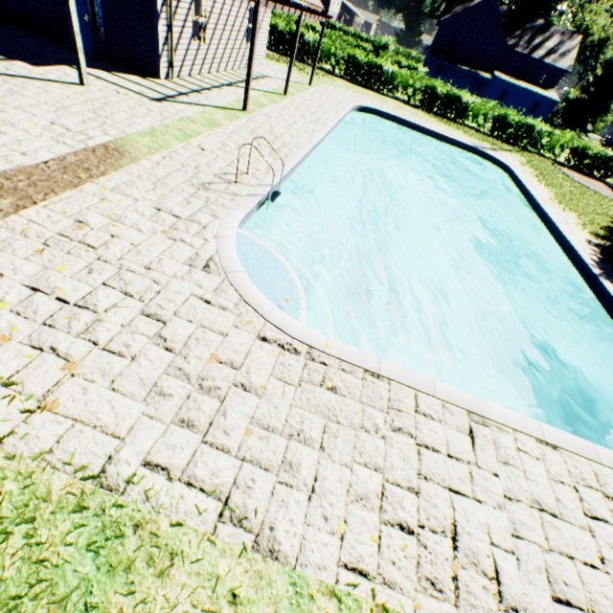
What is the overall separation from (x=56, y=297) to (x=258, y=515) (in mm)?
3480

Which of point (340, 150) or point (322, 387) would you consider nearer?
point (322, 387)

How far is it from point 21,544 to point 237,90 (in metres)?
15.3

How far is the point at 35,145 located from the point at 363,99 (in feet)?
65.4

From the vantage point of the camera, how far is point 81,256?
4.36m

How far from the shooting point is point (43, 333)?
3432 millimetres

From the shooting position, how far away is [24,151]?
573cm

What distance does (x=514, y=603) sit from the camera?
2.88 meters

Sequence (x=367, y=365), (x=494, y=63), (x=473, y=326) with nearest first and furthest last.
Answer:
(x=367, y=365)
(x=473, y=326)
(x=494, y=63)

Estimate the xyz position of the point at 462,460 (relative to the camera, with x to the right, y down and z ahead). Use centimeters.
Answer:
(192, 189, 377)

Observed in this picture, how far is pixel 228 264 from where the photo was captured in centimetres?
504

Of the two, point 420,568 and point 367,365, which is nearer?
point 420,568

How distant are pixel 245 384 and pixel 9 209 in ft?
14.9

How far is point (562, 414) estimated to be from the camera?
7.80 metres

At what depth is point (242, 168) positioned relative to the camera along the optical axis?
7844mm

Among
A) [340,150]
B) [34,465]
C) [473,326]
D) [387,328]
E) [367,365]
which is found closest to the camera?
[34,465]

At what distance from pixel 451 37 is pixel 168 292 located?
6508 centimetres

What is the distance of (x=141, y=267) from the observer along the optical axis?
14.8 feet

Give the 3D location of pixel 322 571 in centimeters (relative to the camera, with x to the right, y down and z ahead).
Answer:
(14, 229, 265)

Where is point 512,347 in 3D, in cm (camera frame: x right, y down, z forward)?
(633, 125, 941)

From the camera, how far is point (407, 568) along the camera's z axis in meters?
2.84

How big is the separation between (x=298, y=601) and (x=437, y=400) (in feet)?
9.32

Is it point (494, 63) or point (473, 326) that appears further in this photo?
point (494, 63)
